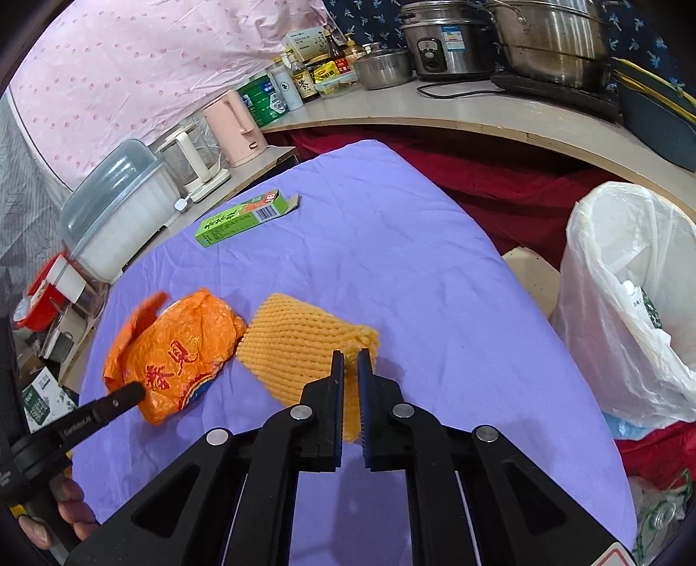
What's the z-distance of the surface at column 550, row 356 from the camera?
approx. 14.4 cm
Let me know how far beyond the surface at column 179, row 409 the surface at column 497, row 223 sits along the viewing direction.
approx. 30.1 cm
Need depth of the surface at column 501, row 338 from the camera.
approx. 16.5 cm
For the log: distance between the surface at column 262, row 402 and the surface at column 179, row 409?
approx. 8.7 cm
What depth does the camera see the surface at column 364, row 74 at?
approx. 61.6 cm
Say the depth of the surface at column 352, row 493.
approx. 13.2 cm
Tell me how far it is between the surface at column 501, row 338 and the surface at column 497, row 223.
approx. 42.0 cm
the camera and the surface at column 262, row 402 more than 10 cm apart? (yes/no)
yes
